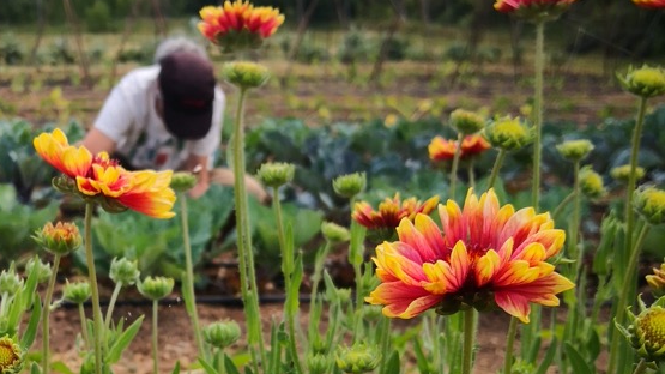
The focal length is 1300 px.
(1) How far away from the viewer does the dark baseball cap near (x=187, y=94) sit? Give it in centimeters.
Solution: 374.2 centimeters
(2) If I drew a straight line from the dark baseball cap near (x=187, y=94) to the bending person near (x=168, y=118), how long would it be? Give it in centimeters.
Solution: 12.2 centimeters
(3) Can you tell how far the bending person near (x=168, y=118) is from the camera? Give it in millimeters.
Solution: 3838 millimeters
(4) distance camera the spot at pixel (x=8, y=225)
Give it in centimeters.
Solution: 342.5 centimeters
